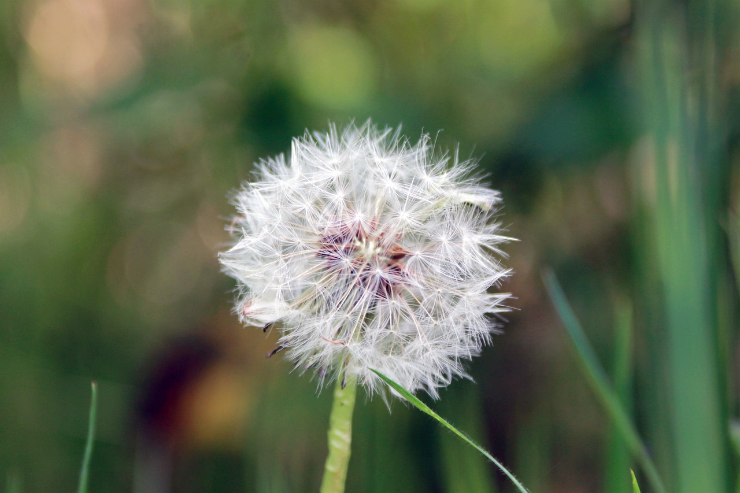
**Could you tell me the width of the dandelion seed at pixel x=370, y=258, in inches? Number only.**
1.7

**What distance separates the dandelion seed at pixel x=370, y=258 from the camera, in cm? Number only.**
10.8

